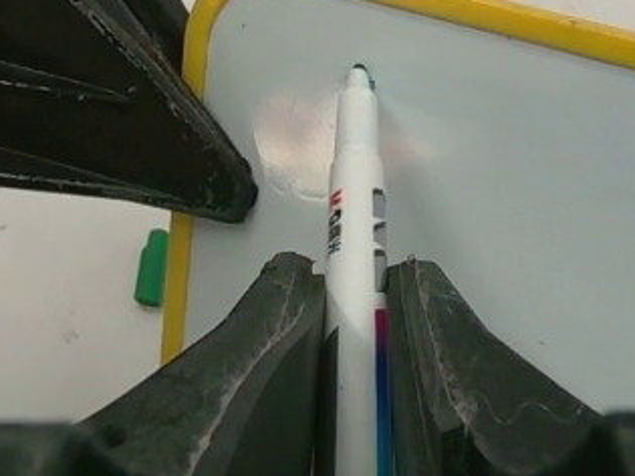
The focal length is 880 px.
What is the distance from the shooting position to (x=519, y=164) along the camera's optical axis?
17.4 centimetres

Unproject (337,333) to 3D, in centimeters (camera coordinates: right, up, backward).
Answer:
(0.3, -1.3, -12.3)

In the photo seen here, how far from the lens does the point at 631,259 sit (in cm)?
16.9

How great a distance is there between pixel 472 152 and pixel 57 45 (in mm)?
93

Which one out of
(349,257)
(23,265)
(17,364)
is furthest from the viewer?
(23,265)

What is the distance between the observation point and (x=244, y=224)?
0.696 ft

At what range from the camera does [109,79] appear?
0.636 ft

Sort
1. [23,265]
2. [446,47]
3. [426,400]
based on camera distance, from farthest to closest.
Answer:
[23,265] > [446,47] > [426,400]

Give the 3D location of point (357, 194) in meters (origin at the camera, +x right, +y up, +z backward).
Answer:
(0.007, 0.007, -0.149)

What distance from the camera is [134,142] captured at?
7.88 inches

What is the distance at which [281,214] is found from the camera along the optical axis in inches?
8.11

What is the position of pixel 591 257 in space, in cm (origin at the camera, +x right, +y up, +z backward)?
(5.5, -0.4, -17.3)

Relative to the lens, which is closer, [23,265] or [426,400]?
[426,400]

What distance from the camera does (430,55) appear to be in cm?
17.5

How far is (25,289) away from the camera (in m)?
0.458

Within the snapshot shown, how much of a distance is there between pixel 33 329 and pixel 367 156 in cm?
32.8

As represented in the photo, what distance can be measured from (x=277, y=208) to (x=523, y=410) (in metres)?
0.130

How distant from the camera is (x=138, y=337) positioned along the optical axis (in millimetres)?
432

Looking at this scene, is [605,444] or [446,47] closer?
[605,444]

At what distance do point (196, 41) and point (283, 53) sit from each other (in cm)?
2.3

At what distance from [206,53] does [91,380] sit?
0.260m

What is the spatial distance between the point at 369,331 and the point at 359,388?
11mm

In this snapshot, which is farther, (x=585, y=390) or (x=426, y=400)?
(x=585, y=390)
